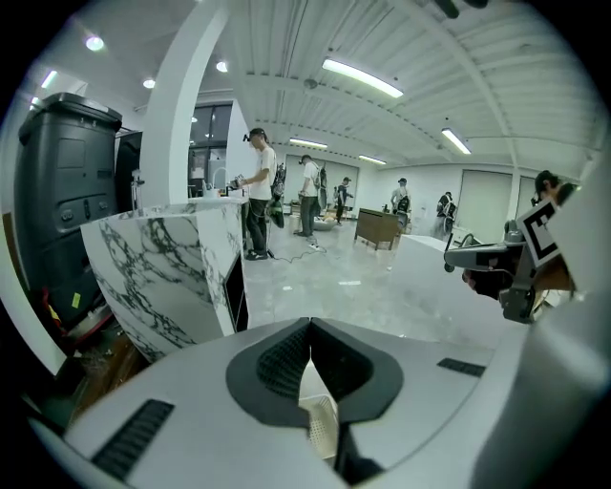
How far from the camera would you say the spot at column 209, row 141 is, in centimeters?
427.5cm
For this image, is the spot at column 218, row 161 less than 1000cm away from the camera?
yes
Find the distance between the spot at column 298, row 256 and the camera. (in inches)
82.1in
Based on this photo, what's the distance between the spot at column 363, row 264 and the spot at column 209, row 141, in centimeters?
675.3cm
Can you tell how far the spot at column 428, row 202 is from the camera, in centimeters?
373.9cm
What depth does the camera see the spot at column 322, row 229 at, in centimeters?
381.5cm
